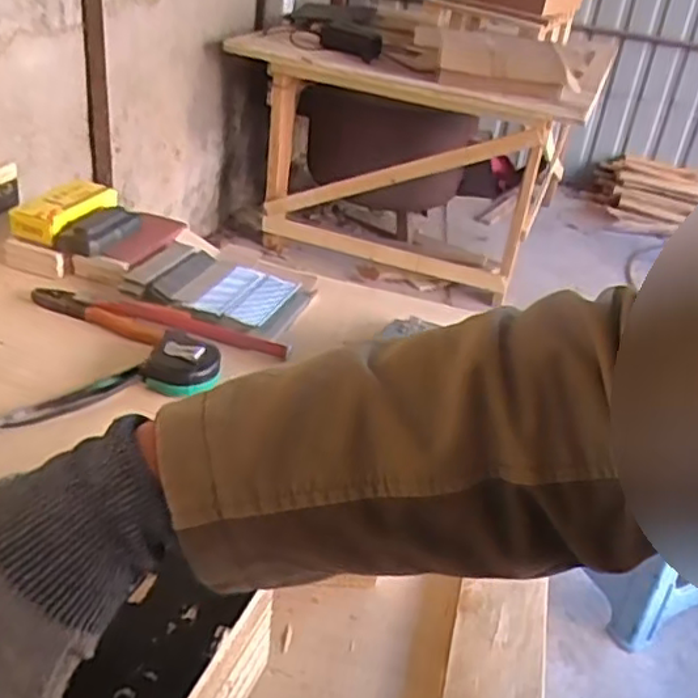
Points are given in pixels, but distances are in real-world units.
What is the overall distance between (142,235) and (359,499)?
651 millimetres

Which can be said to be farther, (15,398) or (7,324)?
(7,324)

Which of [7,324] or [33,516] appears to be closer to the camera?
[33,516]

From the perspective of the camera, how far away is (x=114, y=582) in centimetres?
31.0

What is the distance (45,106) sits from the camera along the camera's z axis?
4.460 ft

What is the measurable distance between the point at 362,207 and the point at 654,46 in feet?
3.69

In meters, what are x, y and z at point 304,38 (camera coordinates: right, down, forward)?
(-0.106, -0.745, 1.778)

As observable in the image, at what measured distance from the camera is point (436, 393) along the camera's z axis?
32.4 centimetres

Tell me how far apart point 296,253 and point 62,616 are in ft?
6.32

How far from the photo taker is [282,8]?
196.1 cm

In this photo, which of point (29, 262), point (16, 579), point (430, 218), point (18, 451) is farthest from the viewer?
point (430, 218)

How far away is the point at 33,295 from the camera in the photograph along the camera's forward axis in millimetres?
809

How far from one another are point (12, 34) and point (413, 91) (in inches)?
34.03

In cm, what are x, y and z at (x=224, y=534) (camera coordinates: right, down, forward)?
(-5.1, 7.7, 31.4)

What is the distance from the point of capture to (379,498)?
1.039 feet

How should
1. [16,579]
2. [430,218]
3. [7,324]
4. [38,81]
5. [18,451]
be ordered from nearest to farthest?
[16,579] → [18,451] → [7,324] → [38,81] → [430,218]

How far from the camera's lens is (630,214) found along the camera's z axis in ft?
8.50

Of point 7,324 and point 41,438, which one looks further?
point 7,324

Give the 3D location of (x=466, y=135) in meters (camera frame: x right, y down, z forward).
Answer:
(0.322, -0.582, 2.003)

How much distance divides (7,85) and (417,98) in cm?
91.2

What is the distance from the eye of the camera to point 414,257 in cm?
206.7

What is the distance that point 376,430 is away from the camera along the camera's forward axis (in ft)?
1.04

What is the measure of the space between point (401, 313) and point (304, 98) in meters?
1.20
